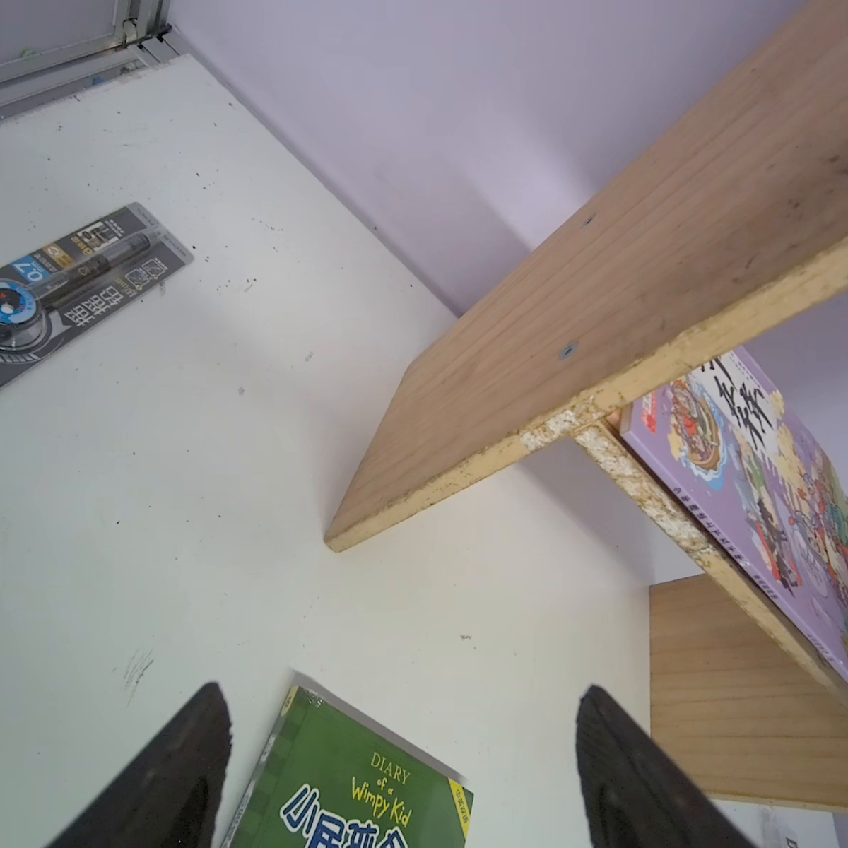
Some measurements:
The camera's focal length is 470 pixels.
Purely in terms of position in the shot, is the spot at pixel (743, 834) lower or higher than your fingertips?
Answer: The spot at pixel (743, 834) is lower in the shot.
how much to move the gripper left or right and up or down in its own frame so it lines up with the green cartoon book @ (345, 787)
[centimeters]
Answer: It's 3 centimeters to the left and 21 centimeters down.
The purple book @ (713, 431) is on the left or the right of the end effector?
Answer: I'm going with right.
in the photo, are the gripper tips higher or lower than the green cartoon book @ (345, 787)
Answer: The gripper tips are higher in the photo.
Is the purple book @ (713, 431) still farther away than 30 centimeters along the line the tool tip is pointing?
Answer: no
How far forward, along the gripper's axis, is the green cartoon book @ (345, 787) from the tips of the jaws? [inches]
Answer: 4 inches more.
